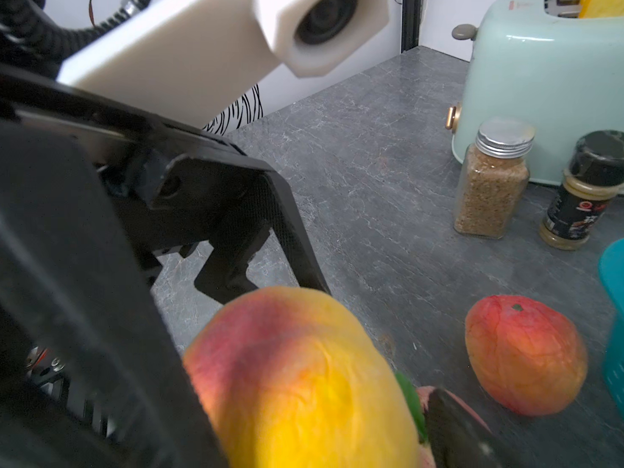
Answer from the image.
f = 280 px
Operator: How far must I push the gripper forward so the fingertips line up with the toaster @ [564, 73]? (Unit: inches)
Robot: 8.6 in
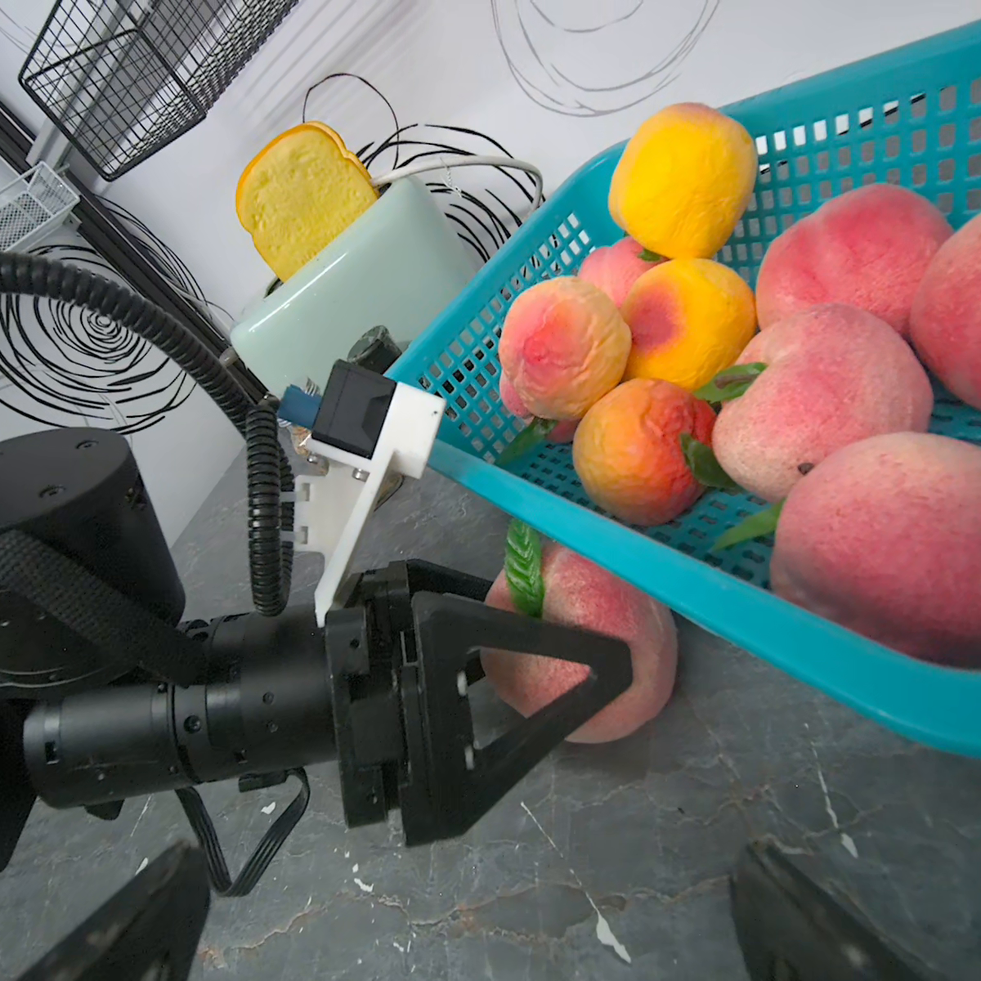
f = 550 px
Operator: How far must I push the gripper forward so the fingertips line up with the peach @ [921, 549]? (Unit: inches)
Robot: 2.4 in
